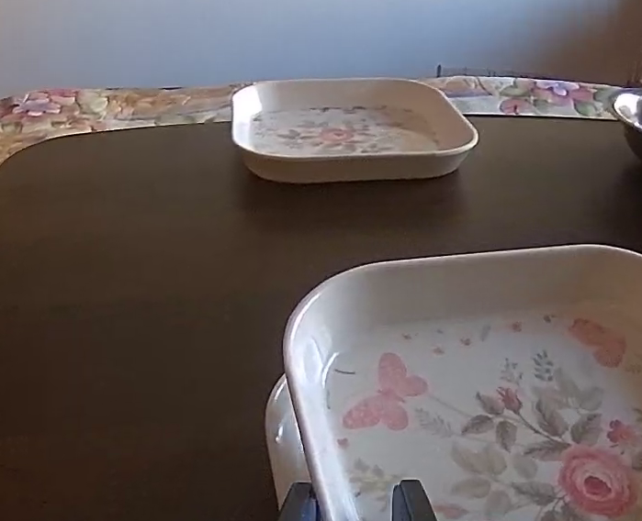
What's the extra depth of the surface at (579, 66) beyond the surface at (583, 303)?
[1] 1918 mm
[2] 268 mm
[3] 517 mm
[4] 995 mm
[1] 1918 mm

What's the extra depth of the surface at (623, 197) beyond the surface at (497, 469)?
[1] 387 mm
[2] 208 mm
[2] 208 mm

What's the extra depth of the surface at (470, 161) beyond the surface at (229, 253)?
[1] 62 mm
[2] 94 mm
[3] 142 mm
[2] 94 mm

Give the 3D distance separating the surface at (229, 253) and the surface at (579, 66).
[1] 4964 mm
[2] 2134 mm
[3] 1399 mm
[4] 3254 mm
[2] 2134 mm

